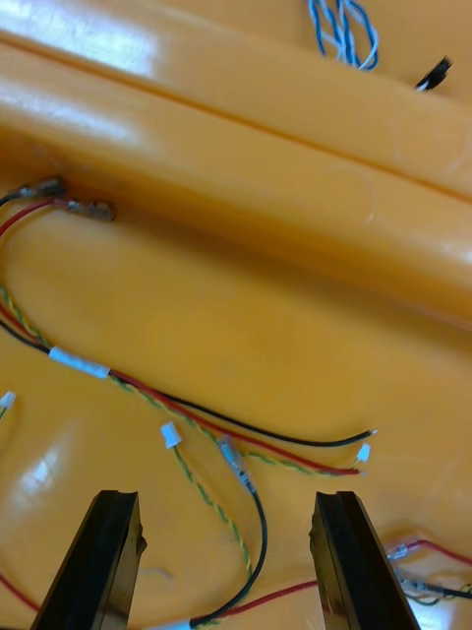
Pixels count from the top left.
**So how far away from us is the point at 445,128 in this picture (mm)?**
69 mm, roughly.

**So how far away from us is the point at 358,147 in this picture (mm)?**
71 mm, roughly.

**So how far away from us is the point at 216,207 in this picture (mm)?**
79 mm, roughly.

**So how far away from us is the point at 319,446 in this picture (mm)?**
145 mm, roughly.

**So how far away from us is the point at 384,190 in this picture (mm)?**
72 mm, roughly.

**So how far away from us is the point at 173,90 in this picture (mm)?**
74 mm, roughly.

